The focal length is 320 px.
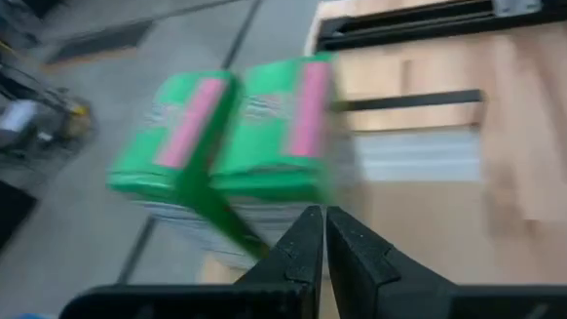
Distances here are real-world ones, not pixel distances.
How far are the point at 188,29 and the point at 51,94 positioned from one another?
1.337 meters

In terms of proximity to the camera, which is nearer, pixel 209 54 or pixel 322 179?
pixel 322 179

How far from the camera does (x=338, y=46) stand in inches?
22.80

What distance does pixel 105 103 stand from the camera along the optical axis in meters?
2.600

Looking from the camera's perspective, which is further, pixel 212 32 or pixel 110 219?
pixel 212 32

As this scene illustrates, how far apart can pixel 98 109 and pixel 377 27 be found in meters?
2.612

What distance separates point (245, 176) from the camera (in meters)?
0.120

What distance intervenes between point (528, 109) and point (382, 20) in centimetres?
29.7

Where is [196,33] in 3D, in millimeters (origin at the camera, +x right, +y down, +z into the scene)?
(-763, -1103, 2808)

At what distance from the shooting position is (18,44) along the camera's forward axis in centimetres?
407.2

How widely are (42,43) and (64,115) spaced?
2.023 metres

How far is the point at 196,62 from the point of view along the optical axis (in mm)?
2504

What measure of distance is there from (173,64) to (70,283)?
1.719m

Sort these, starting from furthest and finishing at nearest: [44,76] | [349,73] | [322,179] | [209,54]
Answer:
[44,76] > [209,54] > [349,73] > [322,179]

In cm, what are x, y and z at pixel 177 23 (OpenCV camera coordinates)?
(-101.0, -129.7, 306.7)

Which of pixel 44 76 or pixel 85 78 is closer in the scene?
pixel 85 78

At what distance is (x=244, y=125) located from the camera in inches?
5.31

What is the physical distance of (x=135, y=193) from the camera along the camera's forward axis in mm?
144

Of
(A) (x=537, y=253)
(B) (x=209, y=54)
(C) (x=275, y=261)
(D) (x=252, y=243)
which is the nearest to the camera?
(C) (x=275, y=261)

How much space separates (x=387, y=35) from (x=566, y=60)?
0.832 feet

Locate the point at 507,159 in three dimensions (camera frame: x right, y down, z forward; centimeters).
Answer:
(26.2, 0.0, 35.7)

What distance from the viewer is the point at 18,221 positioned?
78.24 inches

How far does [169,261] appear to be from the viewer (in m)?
1.482
